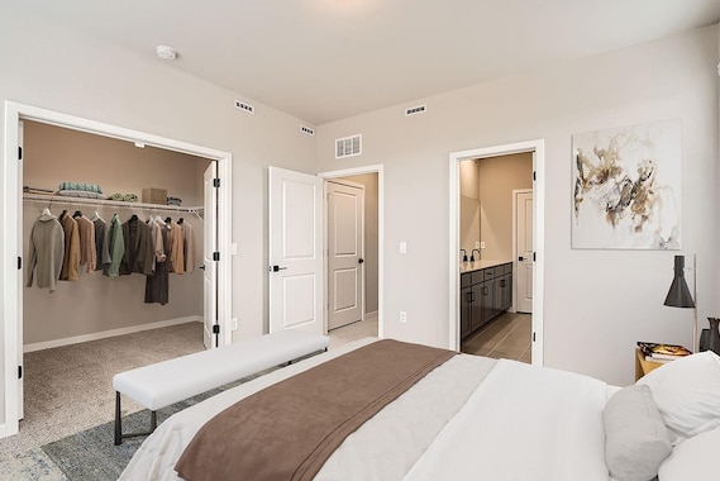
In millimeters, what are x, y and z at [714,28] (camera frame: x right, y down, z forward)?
(2461, -1473, 2560)

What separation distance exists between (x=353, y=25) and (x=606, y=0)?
1599 millimetres

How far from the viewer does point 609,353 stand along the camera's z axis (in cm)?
294

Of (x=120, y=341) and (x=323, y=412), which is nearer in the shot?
(x=323, y=412)

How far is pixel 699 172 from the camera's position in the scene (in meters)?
2.62

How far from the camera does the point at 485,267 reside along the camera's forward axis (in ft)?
15.7

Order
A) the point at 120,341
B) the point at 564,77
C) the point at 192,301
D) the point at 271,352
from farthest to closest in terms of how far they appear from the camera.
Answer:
the point at 192,301, the point at 120,341, the point at 564,77, the point at 271,352

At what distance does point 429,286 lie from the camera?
3828 mm

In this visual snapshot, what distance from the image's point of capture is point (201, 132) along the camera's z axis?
341cm

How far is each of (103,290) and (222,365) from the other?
11.0 feet

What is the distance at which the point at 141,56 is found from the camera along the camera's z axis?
116 inches

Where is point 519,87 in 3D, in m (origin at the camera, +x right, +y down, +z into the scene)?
(1.43, -1.37, 3.30)

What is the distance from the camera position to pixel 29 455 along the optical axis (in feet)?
6.77

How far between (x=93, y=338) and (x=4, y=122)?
3.09m

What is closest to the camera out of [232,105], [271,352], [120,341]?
[271,352]

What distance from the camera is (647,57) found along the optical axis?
9.08ft

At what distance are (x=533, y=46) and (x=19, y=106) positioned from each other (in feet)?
11.9

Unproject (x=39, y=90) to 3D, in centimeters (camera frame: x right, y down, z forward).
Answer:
(-216, -101, 243)

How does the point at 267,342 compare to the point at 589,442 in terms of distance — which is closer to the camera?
the point at 589,442

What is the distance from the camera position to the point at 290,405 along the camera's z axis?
1.40m

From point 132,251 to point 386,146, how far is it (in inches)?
134

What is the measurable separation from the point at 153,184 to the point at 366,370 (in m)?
4.69

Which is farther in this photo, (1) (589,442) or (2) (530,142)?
(2) (530,142)
